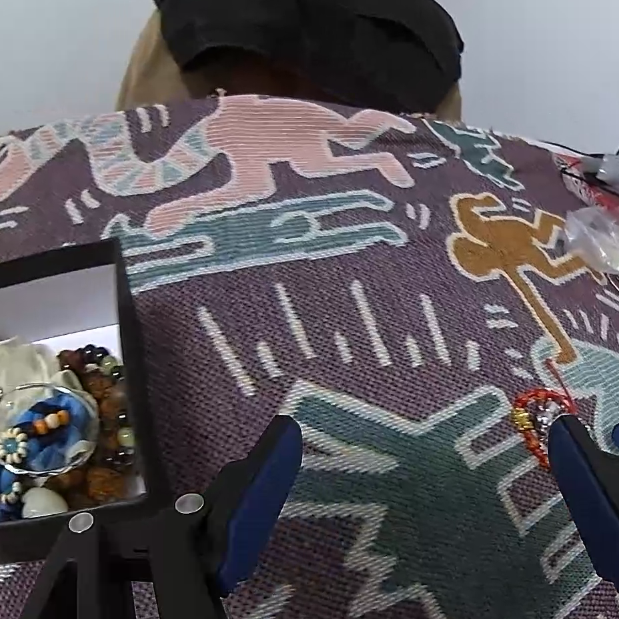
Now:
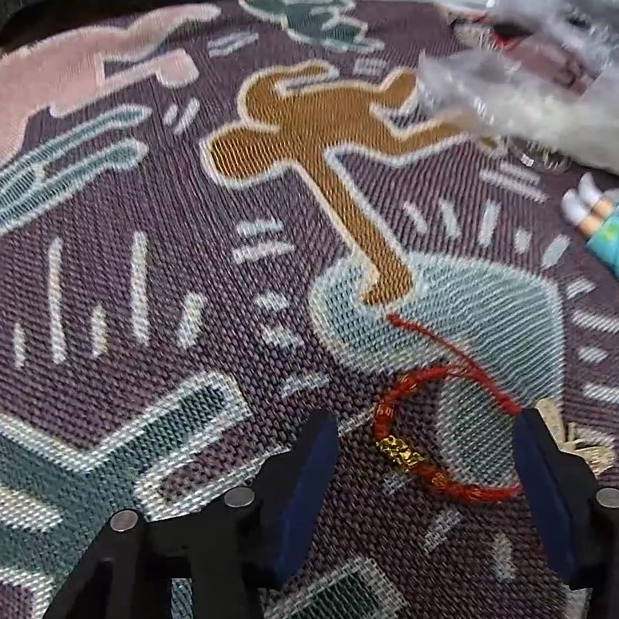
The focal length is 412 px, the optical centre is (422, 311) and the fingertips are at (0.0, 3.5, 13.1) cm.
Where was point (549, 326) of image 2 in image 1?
out of view
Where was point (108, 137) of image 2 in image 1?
[367, 214]
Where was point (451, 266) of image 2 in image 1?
[592, 349]
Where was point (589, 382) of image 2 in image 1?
out of view
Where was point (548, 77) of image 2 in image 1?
out of view
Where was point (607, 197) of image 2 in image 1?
out of view
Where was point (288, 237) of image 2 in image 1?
[513, 318]
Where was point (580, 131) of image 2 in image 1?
out of view
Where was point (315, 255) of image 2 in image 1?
[528, 331]
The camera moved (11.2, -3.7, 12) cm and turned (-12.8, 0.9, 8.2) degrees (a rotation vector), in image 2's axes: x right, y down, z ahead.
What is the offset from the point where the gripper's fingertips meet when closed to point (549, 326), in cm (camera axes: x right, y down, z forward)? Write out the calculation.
Same point in image 1: out of view, so can't triangulate
Depth by eye ≈ 17.9 cm
Right of the camera ≈ 5.7 cm
Down from the camera ≈ 0.7 cm
Offset = (right, down, depth) - fingertips = (5.7, 0.7, 17.9) - (0.0, 3.5, 13.1) = (5.7, -2.8, 4.8) cm
Would the fingertips close on that exact spot? no
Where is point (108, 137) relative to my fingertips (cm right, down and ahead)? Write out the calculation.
Same point in image 1: (367, 214)
Lens distortion: too large to triangulate
Depth by eye ≈ 16.2 cm
Right of the camera ≈ -17.3 cm
Down from the camera ≈ -9.6 cm
Offset = (right, down, depth) - fingertips = (-17.3, -9.6, 16.2) - (0.0, 3.5, 13.1) = (-17.3, -13.1, 3.1) cm
Would the fingertips close on that exact spot? no
